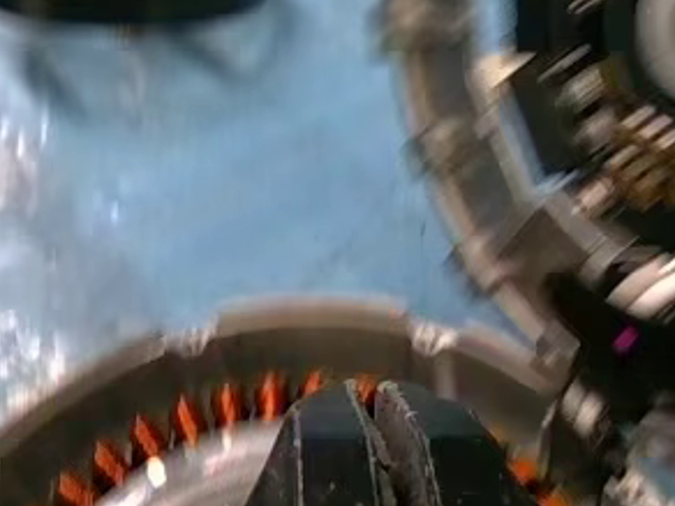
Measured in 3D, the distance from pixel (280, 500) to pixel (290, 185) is 14 cm.
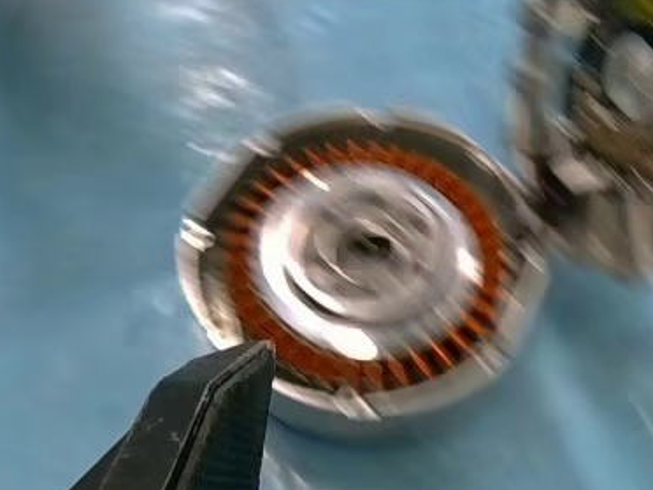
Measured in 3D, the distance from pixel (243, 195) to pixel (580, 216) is 9 cm.
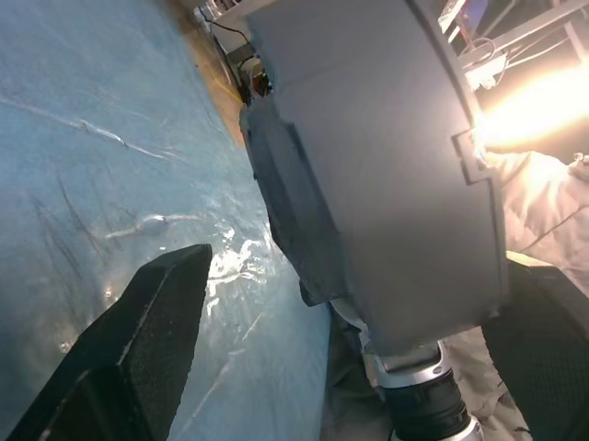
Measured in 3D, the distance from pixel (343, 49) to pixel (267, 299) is 31 cm.
